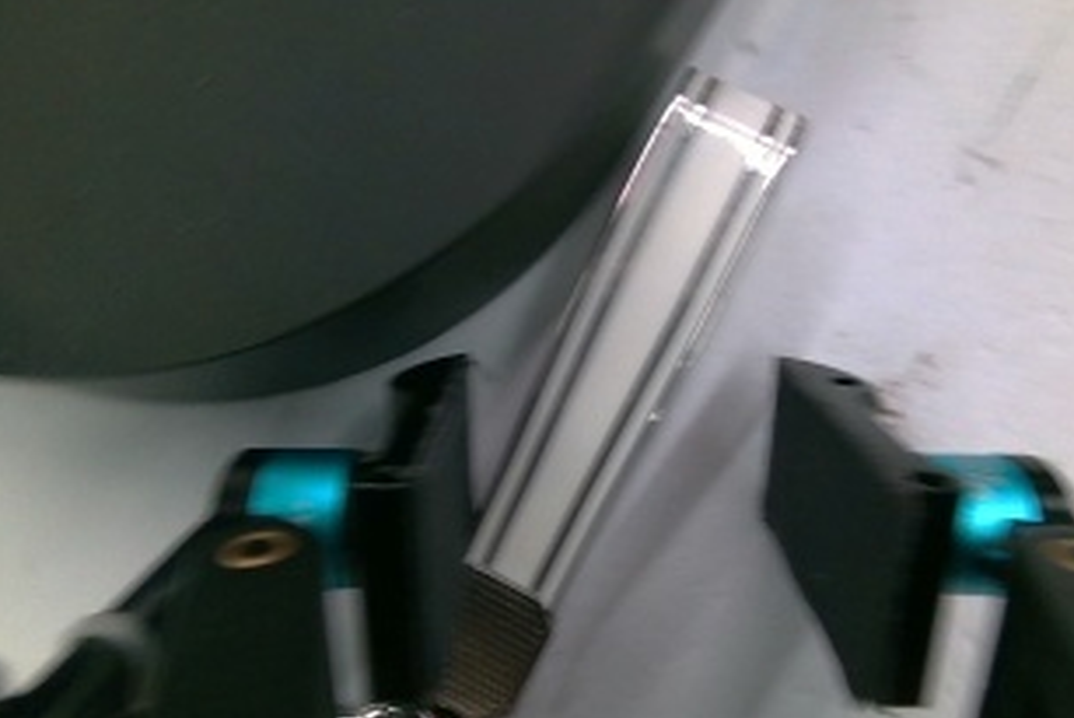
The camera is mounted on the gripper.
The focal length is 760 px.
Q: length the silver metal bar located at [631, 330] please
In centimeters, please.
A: Somewhere around 8.2 cm.
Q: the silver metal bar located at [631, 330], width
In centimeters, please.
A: Around 1.9 cm across.
